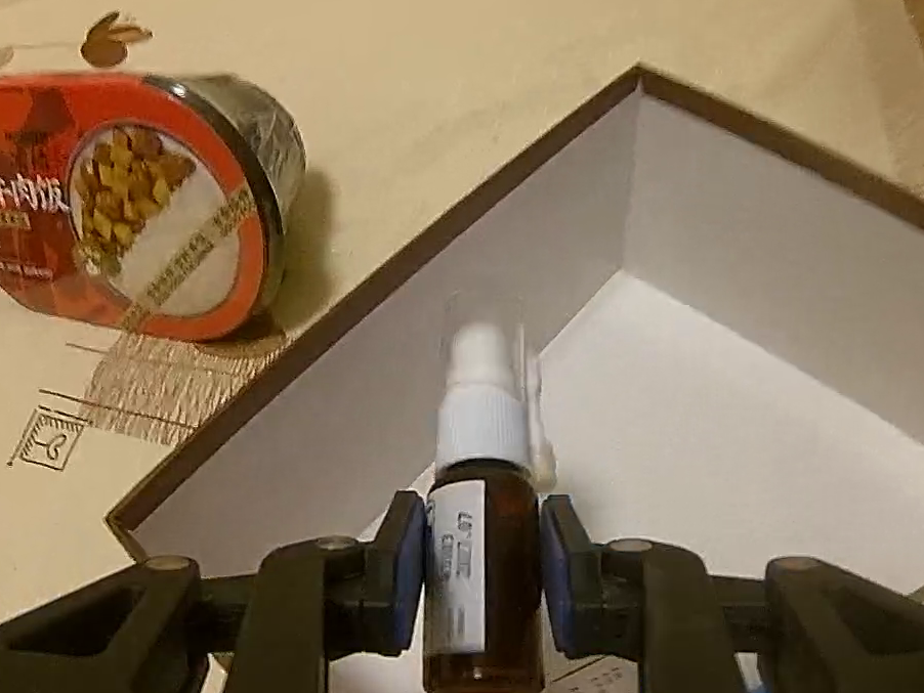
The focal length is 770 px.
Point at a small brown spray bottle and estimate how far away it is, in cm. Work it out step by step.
Position in the image: (484, 581)
Endpoints: (428, 510), (537, 510)
Apparent span = 537 - 428 = 109 px
Physical span ≈ 2.0 cm
Distance = focal length · physical span / apparent span = 770 · 2.0 / 109 = 14.1 cm
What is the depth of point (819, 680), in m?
0.070
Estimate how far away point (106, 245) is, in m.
0.335
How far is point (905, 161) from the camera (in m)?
0.422
